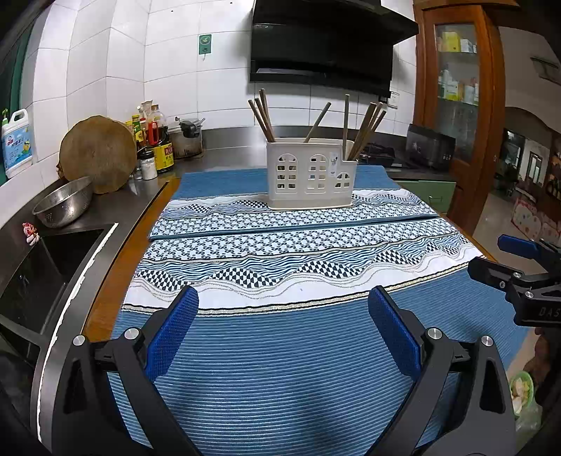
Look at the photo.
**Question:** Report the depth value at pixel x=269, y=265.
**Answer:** About 32.2 cm from the camera.

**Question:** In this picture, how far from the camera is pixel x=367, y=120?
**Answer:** 36.1 cm, roughly.

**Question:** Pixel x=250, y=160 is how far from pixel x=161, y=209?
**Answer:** roughly 52.5 cm

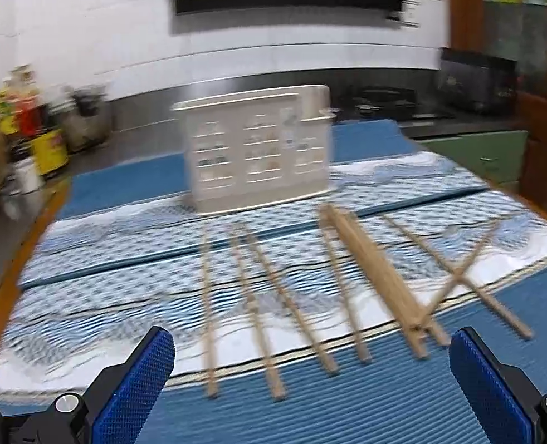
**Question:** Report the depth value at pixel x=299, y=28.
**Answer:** About 117.1 cm from the camera.

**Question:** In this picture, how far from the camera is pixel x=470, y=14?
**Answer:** 116.9 cm, roughly.

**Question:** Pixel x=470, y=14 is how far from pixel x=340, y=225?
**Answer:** roughly 147.6 cm

